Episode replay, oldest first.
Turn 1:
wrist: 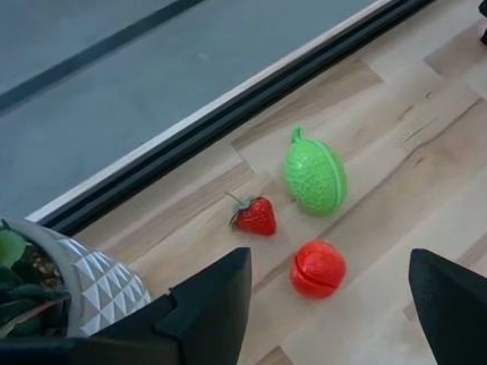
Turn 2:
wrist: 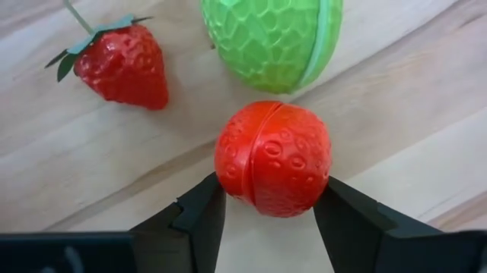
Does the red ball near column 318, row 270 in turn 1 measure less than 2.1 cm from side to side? no
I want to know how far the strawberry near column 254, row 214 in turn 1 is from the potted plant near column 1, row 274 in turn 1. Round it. Close to 17 cm.
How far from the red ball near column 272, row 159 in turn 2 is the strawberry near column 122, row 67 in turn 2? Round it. 6 cm or so.
